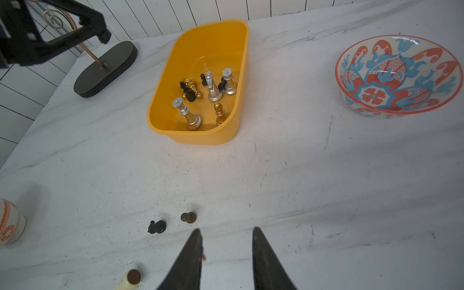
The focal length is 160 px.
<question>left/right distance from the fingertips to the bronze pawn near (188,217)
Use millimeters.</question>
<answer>Looks like 56 mm to the left.</answer>
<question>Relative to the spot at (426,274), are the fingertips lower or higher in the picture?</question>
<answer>In the picture, the fingertips appear higher than the spot at (426,274).</answer>
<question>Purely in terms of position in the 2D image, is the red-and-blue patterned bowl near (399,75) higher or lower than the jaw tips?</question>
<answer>In the 2D image, the red-and-blue patterned bowl near (399,75) appears higher than the jaw tips.</answer>
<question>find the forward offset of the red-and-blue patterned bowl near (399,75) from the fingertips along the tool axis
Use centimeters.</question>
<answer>Roughly 18.9 cm ahead of the tips.</answer>
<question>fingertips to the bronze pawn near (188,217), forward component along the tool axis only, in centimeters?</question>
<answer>The bronze pawn near (188,217) is 10.4 cm ahead.</answer>
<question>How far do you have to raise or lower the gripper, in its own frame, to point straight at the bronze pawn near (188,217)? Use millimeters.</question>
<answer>It's 105 mm down.</answer>
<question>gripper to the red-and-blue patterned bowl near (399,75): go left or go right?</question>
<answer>My answer: right.</answer>
